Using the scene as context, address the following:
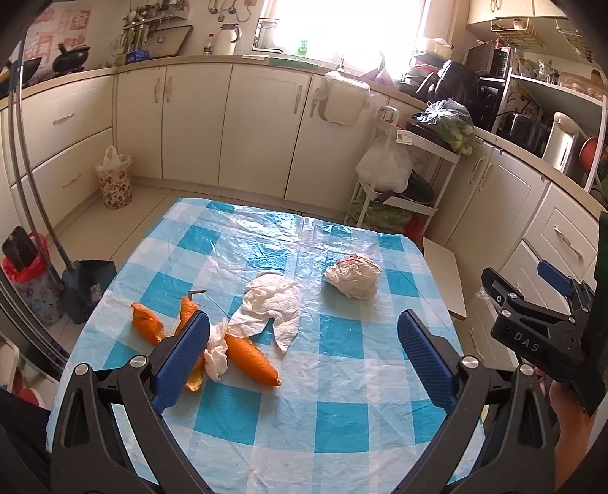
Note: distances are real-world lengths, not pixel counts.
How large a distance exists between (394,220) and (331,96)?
60.7cm

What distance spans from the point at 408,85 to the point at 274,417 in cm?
156.6

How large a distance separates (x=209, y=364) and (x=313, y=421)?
0.366 feet

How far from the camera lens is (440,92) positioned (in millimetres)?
823

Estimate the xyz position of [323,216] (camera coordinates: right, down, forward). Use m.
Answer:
(0.114, -0.168, 1.280)

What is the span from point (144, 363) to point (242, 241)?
30.4cm

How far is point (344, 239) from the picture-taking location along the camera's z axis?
1.371ft

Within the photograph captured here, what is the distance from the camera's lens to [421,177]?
3.385 ft

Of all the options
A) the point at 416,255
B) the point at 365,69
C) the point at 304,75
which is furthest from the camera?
the point at 365,69

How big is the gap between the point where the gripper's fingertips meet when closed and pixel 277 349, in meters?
0.13

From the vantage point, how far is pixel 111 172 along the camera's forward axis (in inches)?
33.08

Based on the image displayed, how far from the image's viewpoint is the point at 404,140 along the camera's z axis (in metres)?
0.72

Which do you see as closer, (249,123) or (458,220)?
(458,220)

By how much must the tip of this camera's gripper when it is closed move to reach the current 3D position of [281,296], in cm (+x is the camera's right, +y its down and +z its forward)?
(-2.5, 2.6, 15.0)

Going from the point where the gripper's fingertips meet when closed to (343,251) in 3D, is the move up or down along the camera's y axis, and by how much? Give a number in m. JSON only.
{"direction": "up", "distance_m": 0.027}

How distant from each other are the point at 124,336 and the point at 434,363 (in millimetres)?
276

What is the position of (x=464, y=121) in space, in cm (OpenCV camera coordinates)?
(62.3, -48.4, 64.6)

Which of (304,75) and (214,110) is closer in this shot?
(304,75)

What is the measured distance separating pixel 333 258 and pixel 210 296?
0.20 m

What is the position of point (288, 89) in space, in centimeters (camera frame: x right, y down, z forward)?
(-6.0, -70.2, 87.5)

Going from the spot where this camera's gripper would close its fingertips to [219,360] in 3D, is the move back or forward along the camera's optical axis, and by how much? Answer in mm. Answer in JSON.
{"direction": "forward", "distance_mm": 52}

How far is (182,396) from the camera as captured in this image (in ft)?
0.54

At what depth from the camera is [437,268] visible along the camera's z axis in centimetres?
72.6

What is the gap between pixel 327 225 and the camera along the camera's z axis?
0.43m

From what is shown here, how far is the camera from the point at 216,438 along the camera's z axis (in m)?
0.14

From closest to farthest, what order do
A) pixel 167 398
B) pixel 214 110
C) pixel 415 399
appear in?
1. pixel 167 398
2. pixel 415 399
3. pixel 214 110

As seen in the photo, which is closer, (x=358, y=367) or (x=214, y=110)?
(x=358, y=367)
